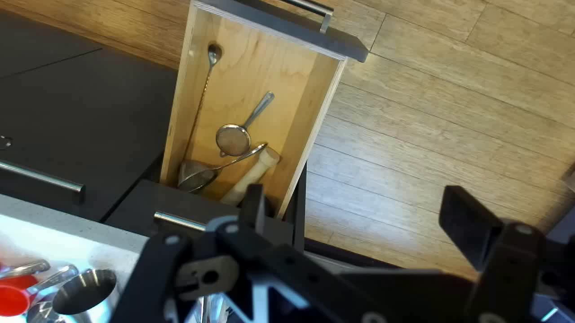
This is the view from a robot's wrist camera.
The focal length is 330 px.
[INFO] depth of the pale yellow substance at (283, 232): no pale yellow substance in view
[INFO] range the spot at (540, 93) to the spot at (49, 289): 154 cm
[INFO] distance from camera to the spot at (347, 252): 160 cm
